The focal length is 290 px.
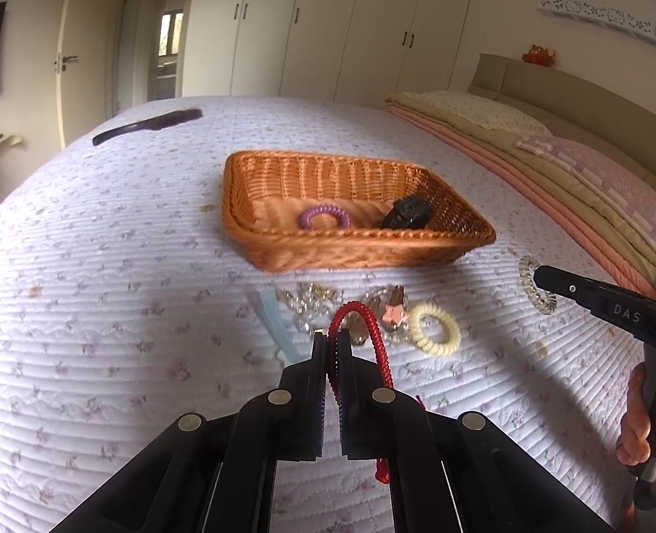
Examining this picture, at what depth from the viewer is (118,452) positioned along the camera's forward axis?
0.11m

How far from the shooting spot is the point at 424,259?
11.70 inches

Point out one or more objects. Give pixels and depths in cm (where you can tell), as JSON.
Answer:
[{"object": "black clip", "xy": [405, 211], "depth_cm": 25.9}, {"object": "orange wicker basket", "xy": [432, 236], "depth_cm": 24.8}, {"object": "cream spiral tie", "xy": [435, 330]}, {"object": "black comb", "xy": [147, 126], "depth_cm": 58.4}, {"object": "red cord bracelet", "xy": [372, 330]}, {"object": "purple spiral hair tie", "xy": [323, 216]}]

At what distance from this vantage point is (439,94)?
3.912ft

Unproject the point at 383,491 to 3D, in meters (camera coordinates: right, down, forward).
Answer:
(0.032, 0.131, 0.129)

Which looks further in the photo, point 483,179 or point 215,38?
point 215,38

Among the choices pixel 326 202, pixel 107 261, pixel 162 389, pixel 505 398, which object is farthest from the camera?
pixel 326 202

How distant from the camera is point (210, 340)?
0.19 meters

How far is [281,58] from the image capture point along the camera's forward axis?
1.59 m

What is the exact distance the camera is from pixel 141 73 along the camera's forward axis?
7.878 feet

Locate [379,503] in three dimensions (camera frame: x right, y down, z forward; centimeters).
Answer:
(2.9, 13.6, 12.2)

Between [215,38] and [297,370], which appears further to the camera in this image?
[215,38]

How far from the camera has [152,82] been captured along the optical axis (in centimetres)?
268.2

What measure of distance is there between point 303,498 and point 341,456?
0.04 meters

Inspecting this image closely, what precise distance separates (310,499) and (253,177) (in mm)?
334

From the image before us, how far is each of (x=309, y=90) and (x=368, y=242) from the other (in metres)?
2.02

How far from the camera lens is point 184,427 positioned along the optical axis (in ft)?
0.20

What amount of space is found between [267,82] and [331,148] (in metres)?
1.56
